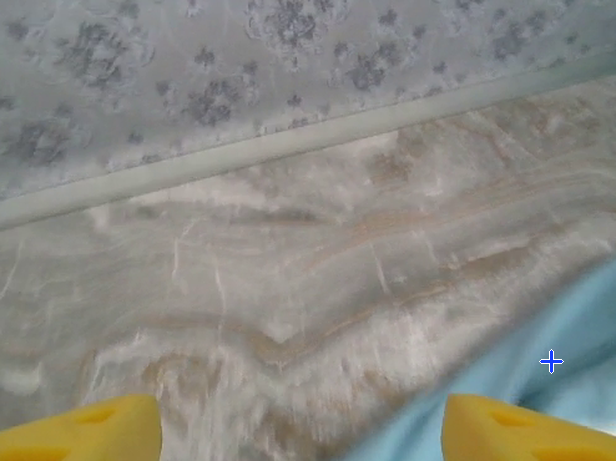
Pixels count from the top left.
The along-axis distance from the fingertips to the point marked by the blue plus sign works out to 17.3 centimetres.
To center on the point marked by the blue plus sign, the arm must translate right.
